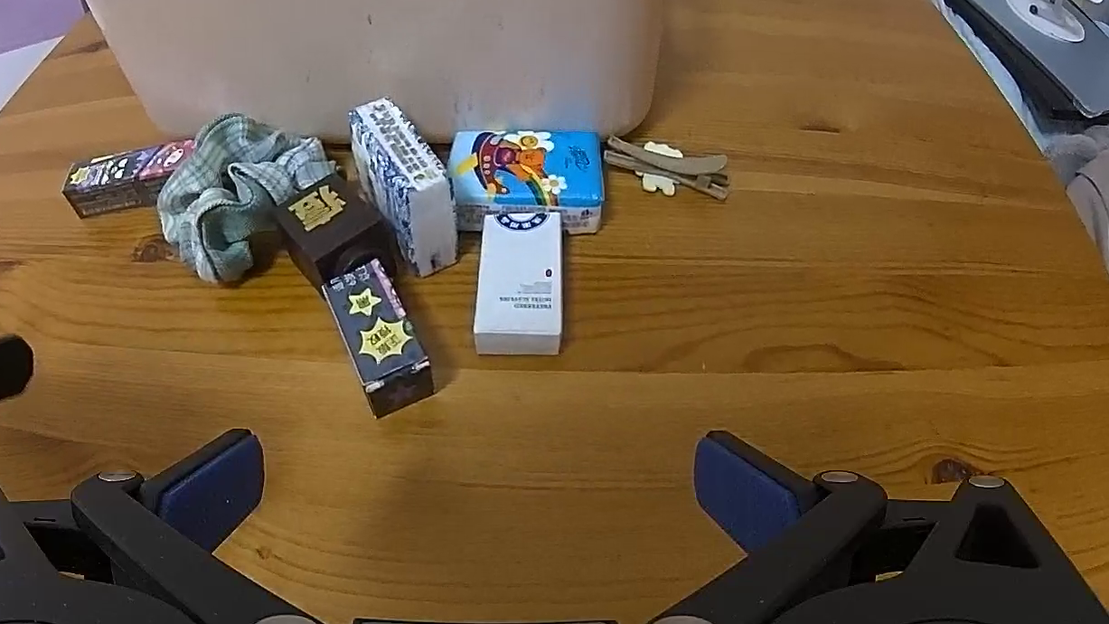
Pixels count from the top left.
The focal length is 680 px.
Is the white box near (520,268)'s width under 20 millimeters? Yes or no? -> No.
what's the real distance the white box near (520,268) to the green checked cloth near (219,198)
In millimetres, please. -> 123 millimeters.
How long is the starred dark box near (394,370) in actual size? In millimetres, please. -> 54 millimeters.
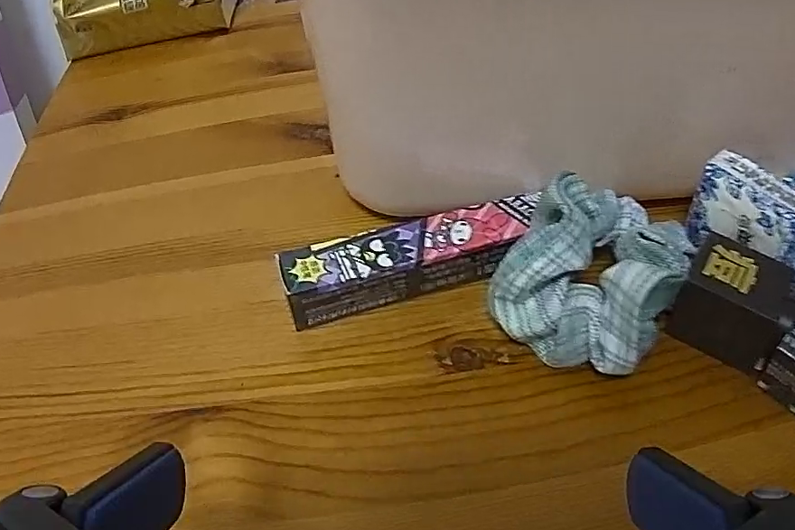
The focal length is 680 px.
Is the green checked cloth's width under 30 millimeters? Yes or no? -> No.
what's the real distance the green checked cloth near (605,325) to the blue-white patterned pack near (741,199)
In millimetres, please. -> 82 millimeters.
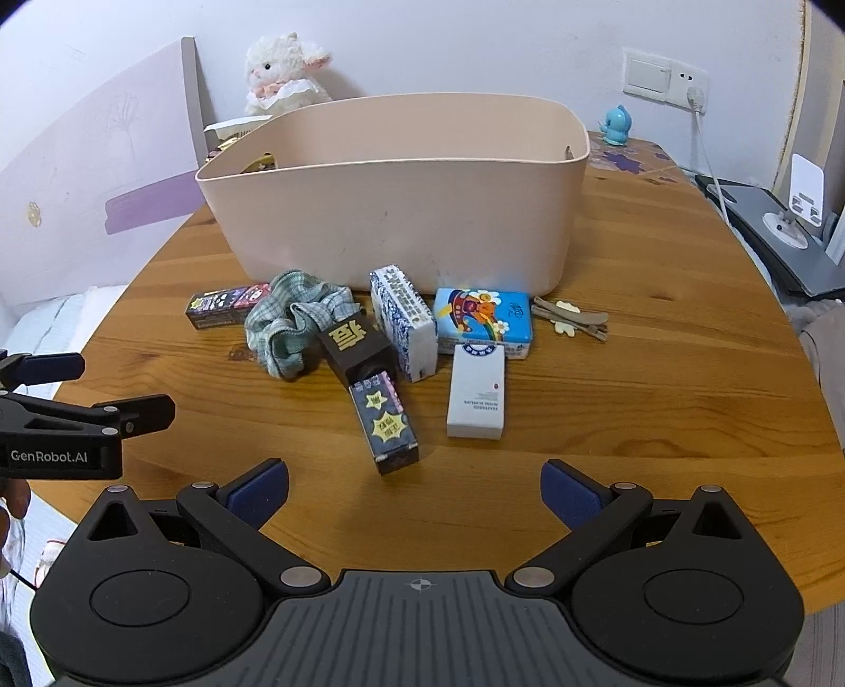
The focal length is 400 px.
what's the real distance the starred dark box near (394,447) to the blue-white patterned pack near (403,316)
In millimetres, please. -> 75 millimeters.
